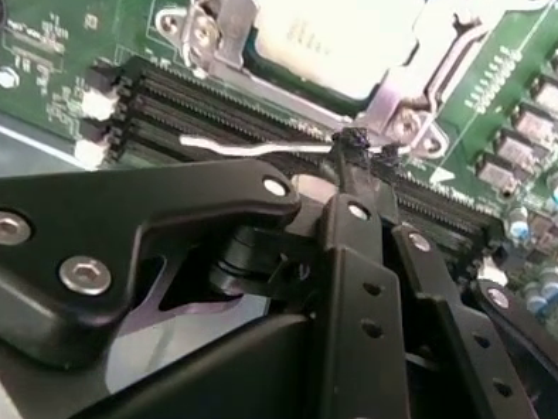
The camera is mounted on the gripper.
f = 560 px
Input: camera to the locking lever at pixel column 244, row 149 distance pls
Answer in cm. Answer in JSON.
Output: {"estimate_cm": 19.7}
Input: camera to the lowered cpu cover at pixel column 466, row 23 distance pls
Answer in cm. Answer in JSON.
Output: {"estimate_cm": 15.5}
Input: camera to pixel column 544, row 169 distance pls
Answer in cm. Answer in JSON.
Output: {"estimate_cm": 18.2}
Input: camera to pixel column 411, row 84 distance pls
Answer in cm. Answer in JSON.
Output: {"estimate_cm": 16.8}
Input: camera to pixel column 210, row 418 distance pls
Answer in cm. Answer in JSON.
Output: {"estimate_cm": 6.6}
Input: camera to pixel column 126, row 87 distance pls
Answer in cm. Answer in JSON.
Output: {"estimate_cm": 18.4}
